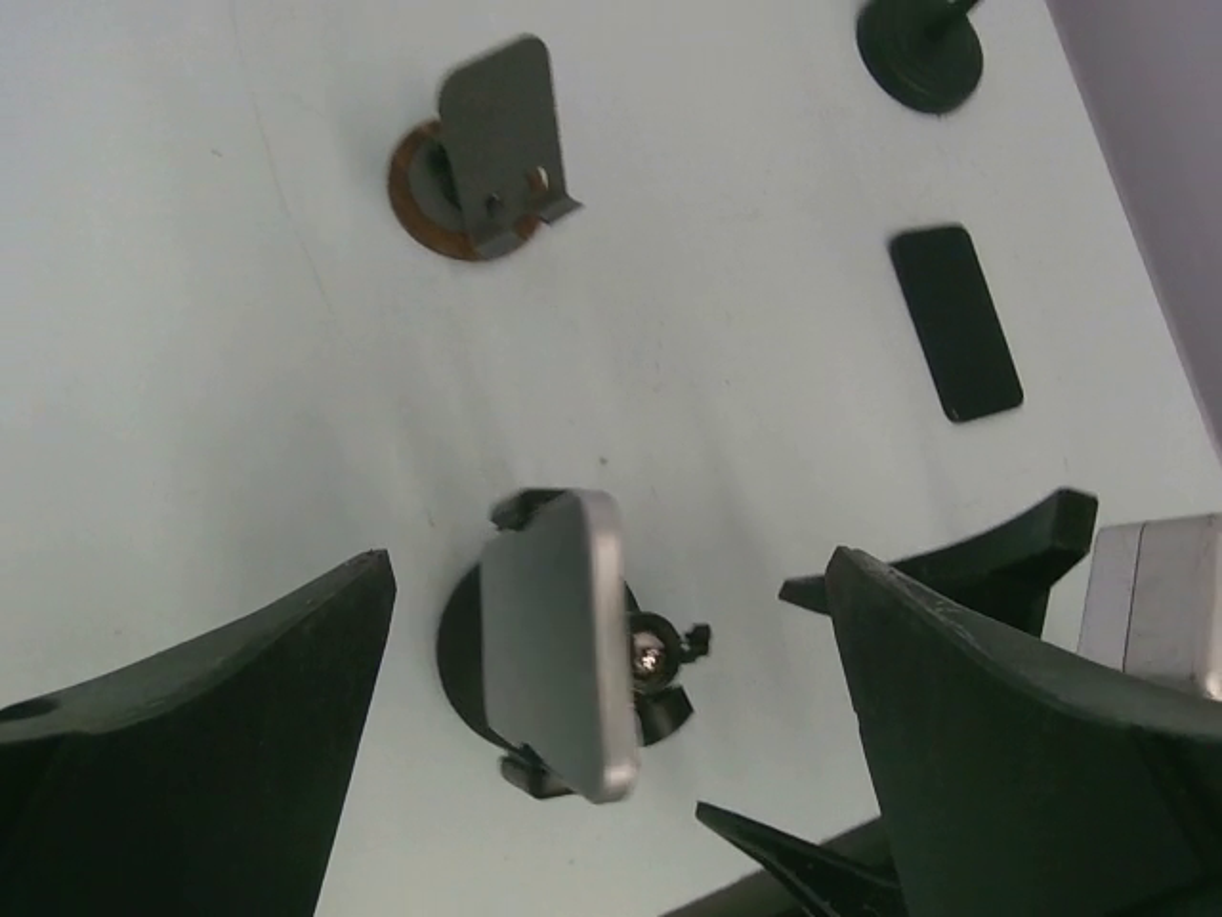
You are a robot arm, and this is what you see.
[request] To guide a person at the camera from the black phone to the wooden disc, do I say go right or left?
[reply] left
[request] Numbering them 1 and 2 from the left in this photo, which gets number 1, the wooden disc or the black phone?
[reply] the wooden disc
